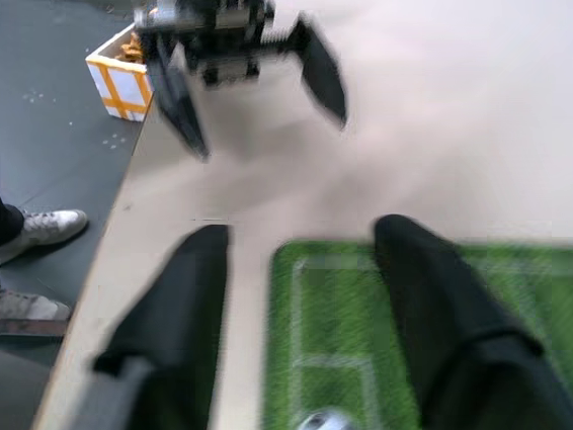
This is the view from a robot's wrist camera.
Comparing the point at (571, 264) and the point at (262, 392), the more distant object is the point at (571, 264).
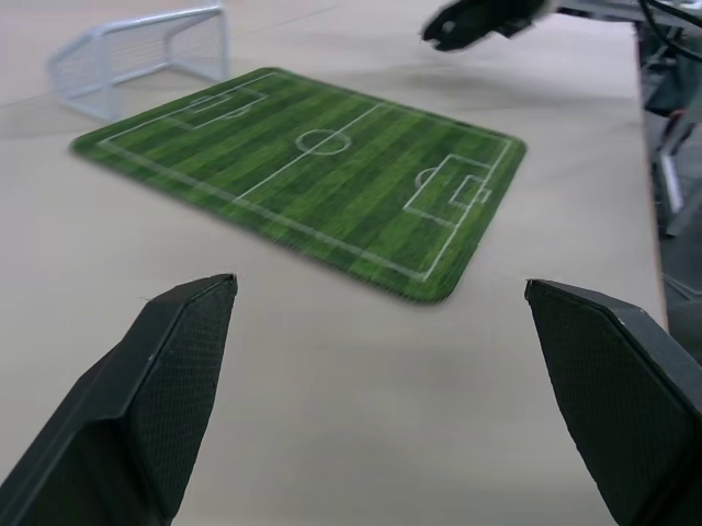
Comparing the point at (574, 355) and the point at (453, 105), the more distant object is the point at (453, 105).
